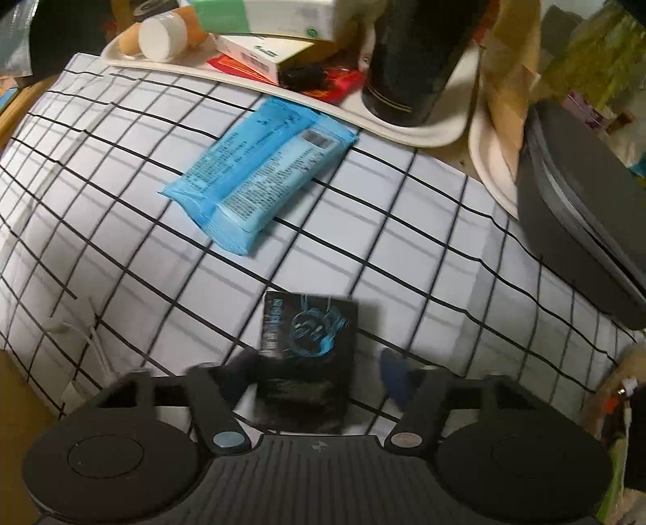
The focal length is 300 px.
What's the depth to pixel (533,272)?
Maybe 7.8 inches.
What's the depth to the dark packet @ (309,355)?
Maybe 4.8 inches.
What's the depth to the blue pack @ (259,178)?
Maybe 7.4 inches.
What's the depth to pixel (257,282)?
Maybe 7.2 inches.
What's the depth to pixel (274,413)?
Maybe 4.7 inches.
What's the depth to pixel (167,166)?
Maybe 7.8 inches.
